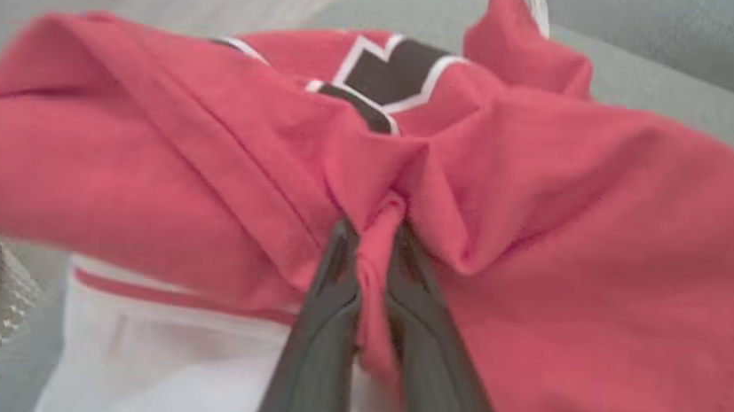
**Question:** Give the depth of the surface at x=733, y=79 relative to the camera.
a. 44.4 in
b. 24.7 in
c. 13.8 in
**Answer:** c

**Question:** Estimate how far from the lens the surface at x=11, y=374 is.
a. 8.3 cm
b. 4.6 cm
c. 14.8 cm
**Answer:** c

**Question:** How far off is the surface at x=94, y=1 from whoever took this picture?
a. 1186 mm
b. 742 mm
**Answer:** b

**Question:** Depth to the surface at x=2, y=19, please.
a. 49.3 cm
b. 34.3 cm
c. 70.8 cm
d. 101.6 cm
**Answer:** c

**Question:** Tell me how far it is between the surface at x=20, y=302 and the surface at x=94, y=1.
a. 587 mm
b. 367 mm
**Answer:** a

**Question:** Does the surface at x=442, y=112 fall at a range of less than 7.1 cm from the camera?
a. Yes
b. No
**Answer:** b

